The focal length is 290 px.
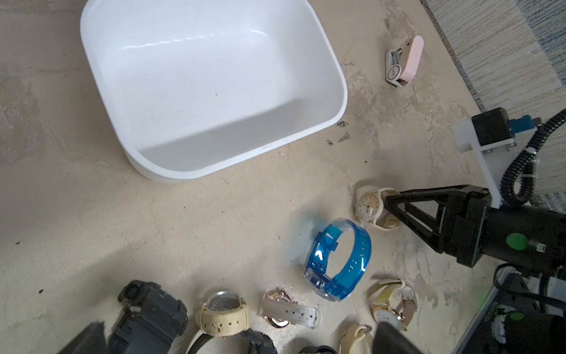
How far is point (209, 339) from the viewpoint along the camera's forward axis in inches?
8.88

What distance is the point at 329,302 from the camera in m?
0.32

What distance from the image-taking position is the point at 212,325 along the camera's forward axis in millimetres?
212

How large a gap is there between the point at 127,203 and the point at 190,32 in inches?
7.21

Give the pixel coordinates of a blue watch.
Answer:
[339, 260]

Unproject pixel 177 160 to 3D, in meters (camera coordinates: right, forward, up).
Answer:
(-0.102, 0.263, 0.015)

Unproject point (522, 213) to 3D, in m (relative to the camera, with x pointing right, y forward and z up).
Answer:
(0.217, 0.304, -0.031)

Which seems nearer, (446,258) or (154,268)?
(154,268)

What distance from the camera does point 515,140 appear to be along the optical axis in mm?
307

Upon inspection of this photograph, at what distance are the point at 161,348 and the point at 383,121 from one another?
0.39 m

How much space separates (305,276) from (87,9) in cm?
28.7

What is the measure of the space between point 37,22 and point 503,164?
453 mm

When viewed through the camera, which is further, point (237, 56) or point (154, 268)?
point (237, 56)

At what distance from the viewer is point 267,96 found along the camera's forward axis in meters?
0.34

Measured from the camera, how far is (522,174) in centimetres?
29.9

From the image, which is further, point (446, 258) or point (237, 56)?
point (446, 258)

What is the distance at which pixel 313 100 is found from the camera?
356 millimetres

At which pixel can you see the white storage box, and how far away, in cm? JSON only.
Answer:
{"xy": [208, 77], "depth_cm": 30.4}

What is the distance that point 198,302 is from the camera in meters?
0.25
